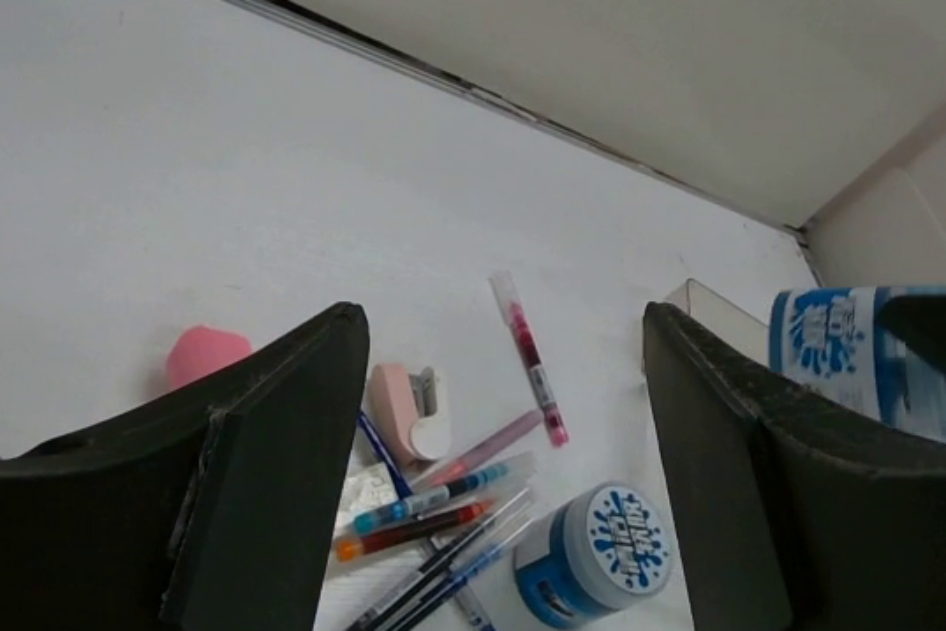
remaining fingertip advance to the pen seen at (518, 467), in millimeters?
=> about 83 millimeters
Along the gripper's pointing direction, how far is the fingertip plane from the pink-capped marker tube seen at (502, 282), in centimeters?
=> about 23.5 centimeters
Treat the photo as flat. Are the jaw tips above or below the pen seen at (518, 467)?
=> above
